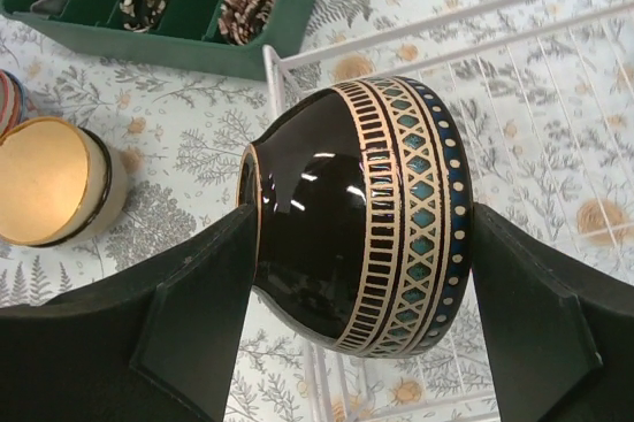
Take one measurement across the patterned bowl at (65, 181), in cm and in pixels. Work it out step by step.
Actual span ≈ 10.4 cm
Edges: (63, 121), (63, 242)
Apparent span = 242 − 121 = 121 px
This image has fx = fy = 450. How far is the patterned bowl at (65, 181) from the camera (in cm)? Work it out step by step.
Depth = focal length × actual span / apparent span = 450 × 10.4 / 121 = 38.7 cm
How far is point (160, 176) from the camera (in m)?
0.453
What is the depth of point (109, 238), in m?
0.442
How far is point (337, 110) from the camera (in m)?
0.148
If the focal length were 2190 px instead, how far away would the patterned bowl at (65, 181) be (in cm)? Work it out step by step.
Depth = focal length × actual span / apparent span = 2190 × 10.4 / 121 = 188.2 cm
